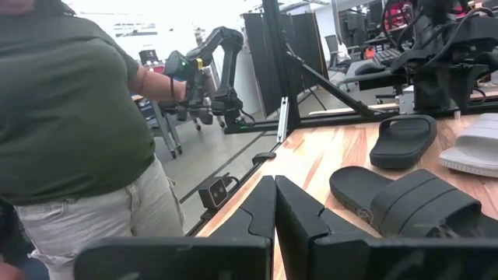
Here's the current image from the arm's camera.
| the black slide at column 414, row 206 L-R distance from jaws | 174 mm to the right. |
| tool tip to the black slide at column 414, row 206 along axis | 142 mm. |
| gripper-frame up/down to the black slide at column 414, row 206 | 112 mm down. |
